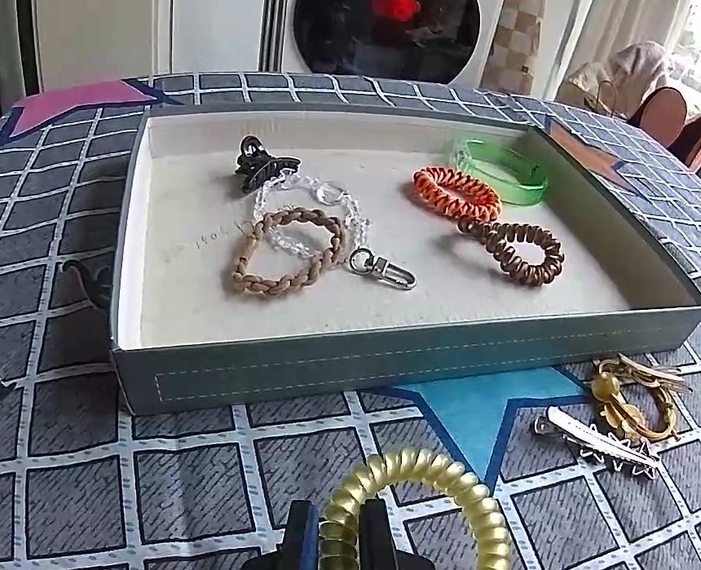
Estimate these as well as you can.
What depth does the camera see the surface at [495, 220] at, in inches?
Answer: 12.1 in.
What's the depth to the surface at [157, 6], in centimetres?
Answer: 86.4 cm.
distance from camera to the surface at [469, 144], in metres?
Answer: 0.373 m.
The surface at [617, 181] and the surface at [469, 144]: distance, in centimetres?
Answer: 17.6 cm.
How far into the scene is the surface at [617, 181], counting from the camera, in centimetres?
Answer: 43.5 cm.
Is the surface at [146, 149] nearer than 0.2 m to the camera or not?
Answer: No.
